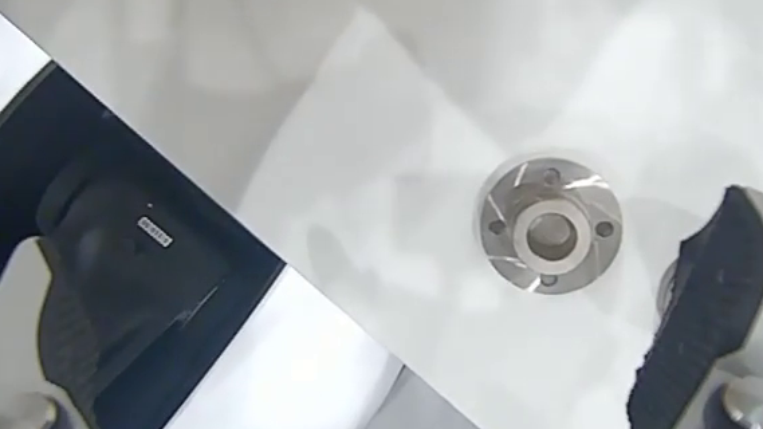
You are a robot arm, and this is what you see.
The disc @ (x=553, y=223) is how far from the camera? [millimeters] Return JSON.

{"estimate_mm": 252}

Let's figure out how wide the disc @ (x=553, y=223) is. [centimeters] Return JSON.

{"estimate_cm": 6.0}

